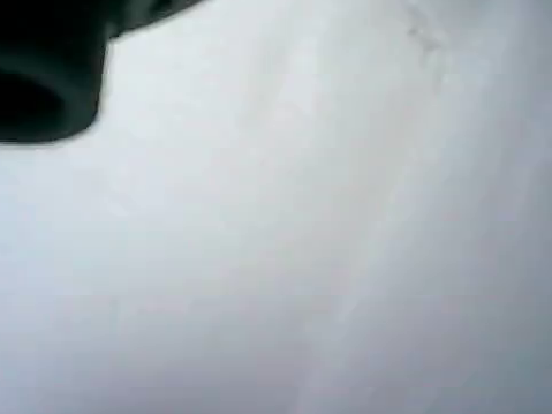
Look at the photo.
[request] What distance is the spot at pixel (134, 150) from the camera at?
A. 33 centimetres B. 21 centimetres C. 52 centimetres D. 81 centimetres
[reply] B
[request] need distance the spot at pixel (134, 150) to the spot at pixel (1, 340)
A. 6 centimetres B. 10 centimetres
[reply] B
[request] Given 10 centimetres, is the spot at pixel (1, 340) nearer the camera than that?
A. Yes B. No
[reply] B
